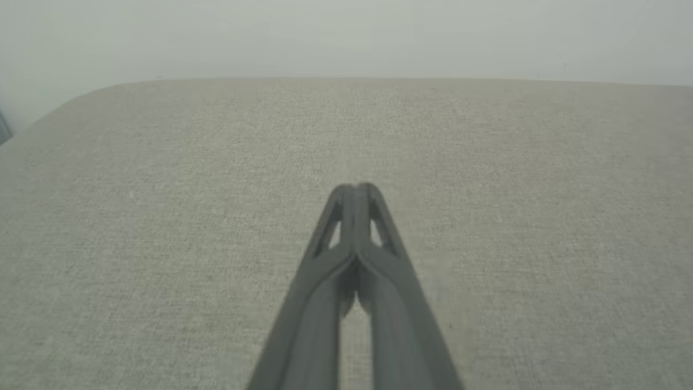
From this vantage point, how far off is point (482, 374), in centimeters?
approximately 19.0 centimeters

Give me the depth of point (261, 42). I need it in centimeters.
approximately 63.8 centimeters

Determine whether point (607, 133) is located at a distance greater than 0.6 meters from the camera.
nope

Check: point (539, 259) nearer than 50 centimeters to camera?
yep

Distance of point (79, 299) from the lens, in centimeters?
approximately 23.0 centimeters

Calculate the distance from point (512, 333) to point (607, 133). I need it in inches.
approximately 9.5 inches

